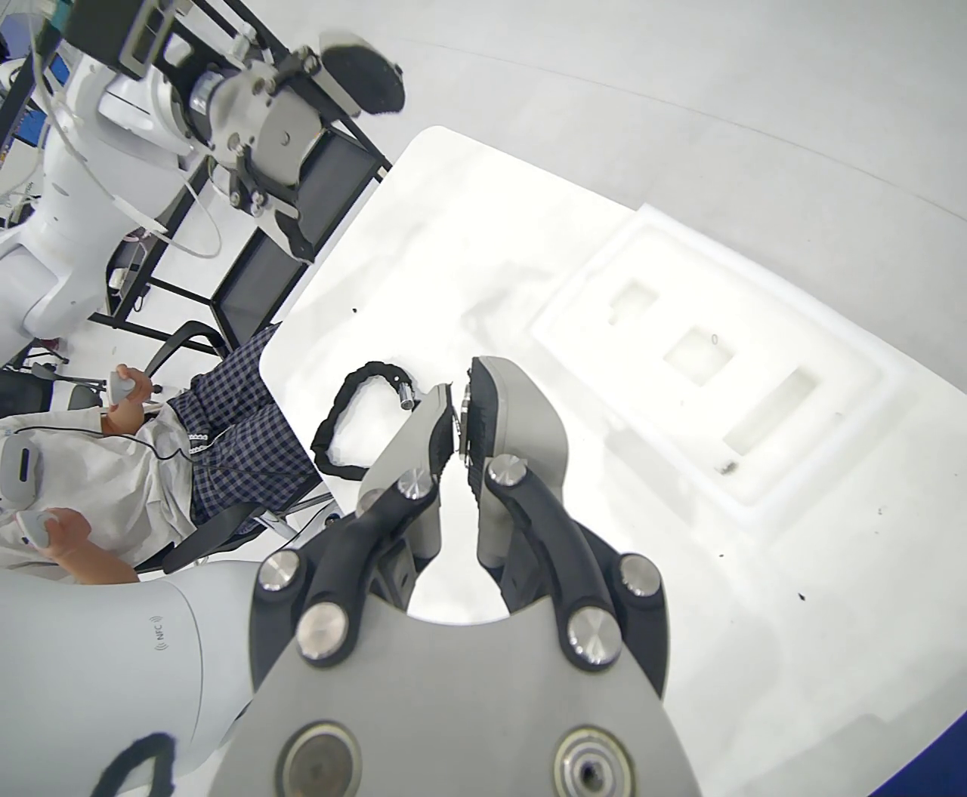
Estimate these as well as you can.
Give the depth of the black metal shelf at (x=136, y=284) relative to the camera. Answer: Roughly 890 millimetres
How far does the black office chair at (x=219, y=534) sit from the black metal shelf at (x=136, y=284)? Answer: Roughly 699 millimetres
